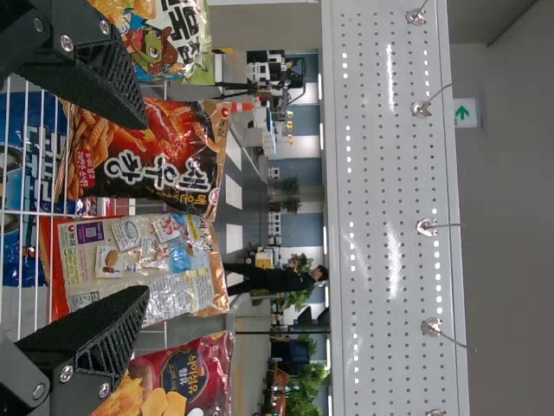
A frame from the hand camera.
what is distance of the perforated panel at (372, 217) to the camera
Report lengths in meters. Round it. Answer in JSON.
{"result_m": 0.49}
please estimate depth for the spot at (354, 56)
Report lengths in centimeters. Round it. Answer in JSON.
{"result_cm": 50}
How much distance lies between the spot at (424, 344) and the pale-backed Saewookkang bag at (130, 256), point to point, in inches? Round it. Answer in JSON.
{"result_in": 16}
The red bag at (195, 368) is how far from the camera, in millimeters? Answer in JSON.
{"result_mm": 474}
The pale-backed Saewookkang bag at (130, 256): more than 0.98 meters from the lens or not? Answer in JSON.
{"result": false}
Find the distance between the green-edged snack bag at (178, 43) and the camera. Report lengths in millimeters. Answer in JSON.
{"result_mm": 483}
